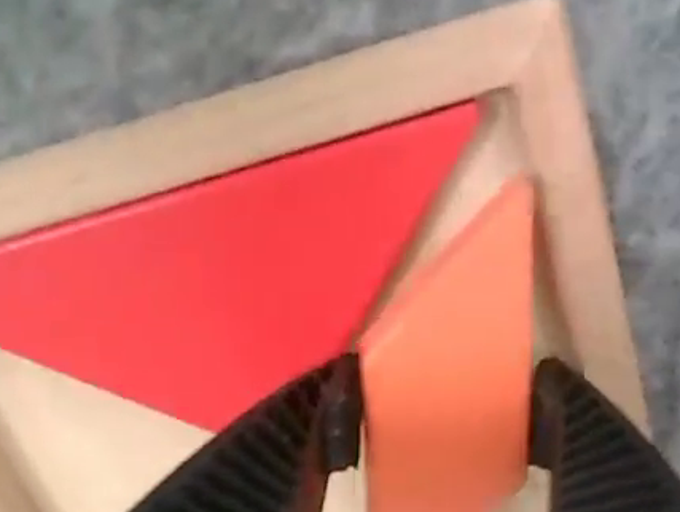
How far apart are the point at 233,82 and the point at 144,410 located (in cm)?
6.1

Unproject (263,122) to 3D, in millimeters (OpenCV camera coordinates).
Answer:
(-11, -20, 109)

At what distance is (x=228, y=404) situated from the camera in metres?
0.128

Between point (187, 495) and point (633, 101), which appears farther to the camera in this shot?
point (633, 101)

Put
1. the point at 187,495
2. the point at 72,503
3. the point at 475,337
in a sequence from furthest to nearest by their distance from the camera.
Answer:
the point at 72,503
the point at 475,337
the point at 187,495

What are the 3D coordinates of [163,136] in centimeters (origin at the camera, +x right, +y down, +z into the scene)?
(-2.6, -1.8, 11.0)

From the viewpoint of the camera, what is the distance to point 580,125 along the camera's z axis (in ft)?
0.365

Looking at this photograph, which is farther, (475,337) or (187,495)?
(475,337)

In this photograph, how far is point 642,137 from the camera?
0.380ft

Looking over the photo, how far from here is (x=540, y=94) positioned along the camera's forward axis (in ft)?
0.354

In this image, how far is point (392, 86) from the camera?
107mm

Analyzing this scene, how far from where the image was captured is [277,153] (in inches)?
4.37

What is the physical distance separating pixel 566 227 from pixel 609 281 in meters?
0.014

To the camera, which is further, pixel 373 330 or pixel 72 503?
pixel 72 503

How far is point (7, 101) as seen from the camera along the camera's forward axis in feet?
0.372

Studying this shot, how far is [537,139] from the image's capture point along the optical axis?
111 mm

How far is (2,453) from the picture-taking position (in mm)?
132

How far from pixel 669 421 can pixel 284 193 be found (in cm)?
8.6

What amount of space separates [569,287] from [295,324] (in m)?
0.047

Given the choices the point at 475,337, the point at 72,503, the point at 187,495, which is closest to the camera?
the point at 187,495

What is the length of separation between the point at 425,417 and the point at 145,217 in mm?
54

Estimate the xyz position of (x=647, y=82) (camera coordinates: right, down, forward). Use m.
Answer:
(0.049, -0.028, 0.113)

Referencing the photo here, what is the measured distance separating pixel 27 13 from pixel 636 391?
0.115m
